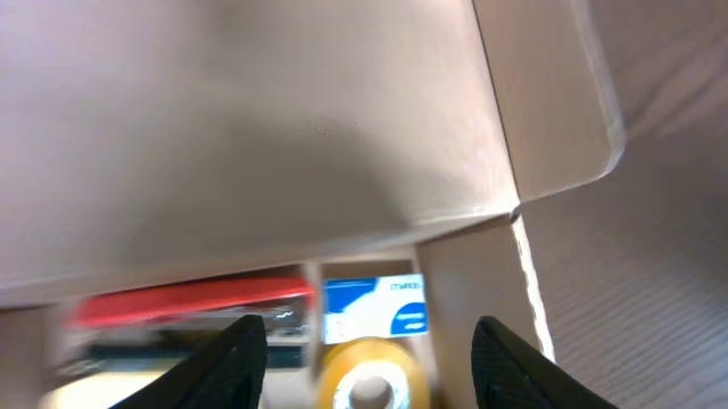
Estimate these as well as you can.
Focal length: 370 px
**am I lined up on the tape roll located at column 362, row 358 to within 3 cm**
Nope.

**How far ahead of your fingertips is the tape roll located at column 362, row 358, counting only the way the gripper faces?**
5.5 cm.

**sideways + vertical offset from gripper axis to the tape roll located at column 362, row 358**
Left by 0.2 cm and down by 7.1 cm.

